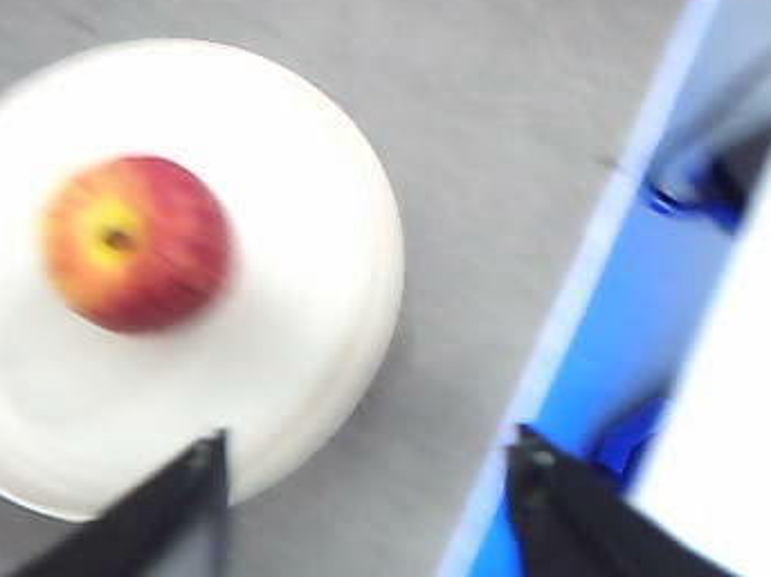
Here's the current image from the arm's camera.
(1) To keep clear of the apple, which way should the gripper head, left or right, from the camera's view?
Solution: Right.
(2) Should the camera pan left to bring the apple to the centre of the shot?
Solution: Yes.
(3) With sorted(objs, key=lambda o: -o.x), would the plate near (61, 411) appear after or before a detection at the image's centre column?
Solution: After.
